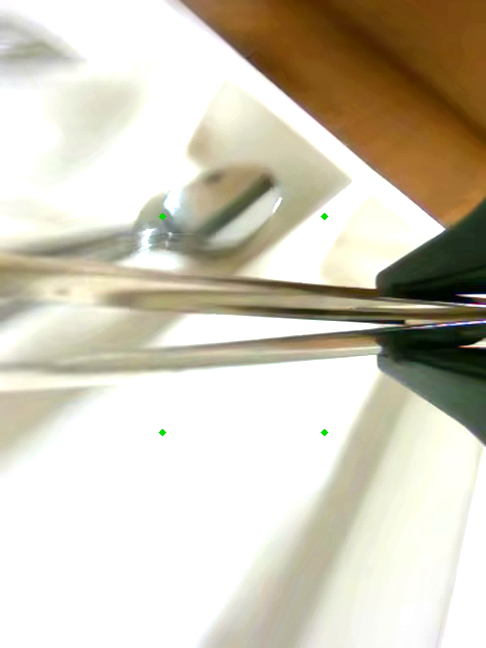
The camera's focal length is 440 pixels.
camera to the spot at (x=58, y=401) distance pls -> 5.6 in
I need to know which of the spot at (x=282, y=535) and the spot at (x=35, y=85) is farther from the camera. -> the spot at (x=35, y=85)
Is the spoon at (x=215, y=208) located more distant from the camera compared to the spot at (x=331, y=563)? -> yes
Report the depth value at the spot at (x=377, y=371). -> 8.6 in
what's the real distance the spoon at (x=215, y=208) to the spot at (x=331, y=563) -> 6.1 in
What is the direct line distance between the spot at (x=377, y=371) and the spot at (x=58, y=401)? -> 5.8 in
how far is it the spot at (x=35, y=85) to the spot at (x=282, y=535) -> 9.5 in
